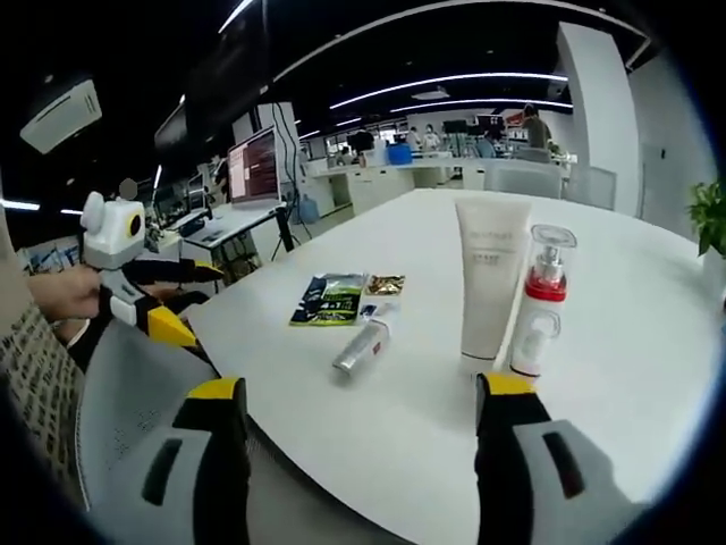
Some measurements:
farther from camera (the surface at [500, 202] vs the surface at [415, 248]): the surface at [415, 248]
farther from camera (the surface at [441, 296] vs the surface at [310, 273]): the surface at [310, 273]
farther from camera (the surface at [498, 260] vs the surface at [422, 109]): the surface at [422, 109]
